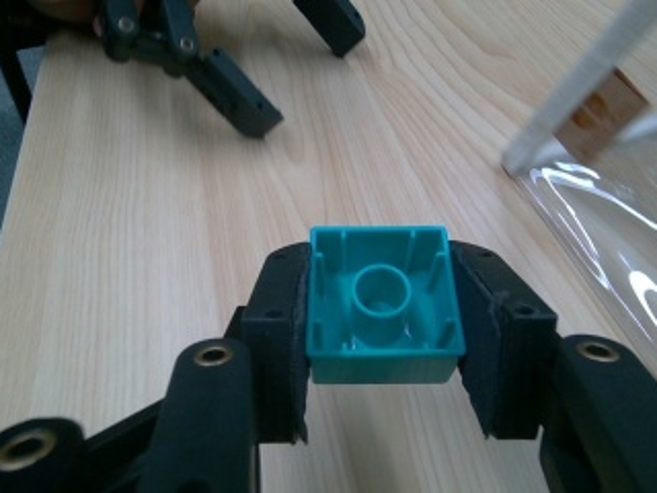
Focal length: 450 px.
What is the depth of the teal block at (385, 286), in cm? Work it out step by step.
True span ≈ 3.2 cm
Endpoints: (385, 226), (385, 383)
Apparent span = 383 - 226 = 157 px
Distance = focal length * true span / apparent span = 450 * 3.2 / 157 = 9.2 cm
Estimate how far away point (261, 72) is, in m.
0.245
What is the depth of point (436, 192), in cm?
19.1
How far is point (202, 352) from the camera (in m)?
0.067
